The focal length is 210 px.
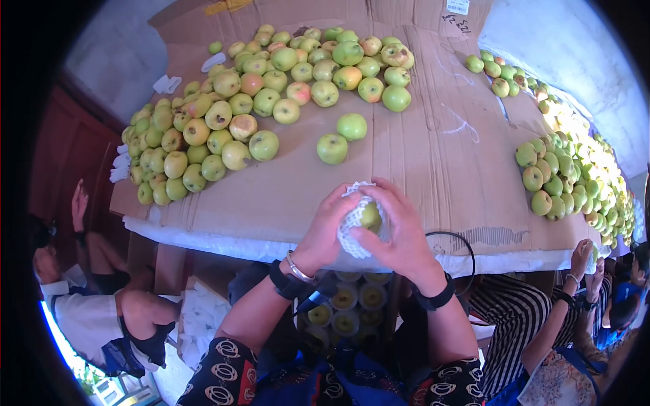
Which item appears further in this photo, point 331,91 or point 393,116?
point 393,116

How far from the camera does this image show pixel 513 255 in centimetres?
34.9

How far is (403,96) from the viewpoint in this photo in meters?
0.39

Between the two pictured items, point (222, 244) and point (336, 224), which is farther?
point (222, 244)

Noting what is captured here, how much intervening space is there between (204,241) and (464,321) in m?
0.51

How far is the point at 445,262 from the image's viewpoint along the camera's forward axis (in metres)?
0.36

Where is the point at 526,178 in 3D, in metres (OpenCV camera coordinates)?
(0.457, -0.078, 0.369)

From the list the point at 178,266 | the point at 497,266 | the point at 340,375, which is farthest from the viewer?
the point at 178,266

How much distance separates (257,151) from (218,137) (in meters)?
0.10

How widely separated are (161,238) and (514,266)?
87.3 cm

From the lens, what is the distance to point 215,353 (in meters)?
0.20

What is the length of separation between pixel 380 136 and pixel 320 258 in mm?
288

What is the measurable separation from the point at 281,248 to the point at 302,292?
4.74 inches

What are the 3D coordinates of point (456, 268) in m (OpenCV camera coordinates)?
(0.220, 0.115, 0.354)

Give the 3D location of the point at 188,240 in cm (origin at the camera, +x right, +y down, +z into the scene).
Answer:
(-35.3, 6.9, 37.0)

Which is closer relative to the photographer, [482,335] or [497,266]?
[497,266]

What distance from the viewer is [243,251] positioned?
0.37 m

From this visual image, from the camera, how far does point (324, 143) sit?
0.36 m

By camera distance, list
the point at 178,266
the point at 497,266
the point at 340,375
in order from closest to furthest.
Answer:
1. the point at 340,375
2. the point at 497,266
3. the point at 178,266

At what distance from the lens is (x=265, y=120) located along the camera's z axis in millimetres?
424

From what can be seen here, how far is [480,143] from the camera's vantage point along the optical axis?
1.344 ft

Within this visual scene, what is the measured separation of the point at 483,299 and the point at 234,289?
64.5 centimetres

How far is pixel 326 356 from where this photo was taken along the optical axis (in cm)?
37.5
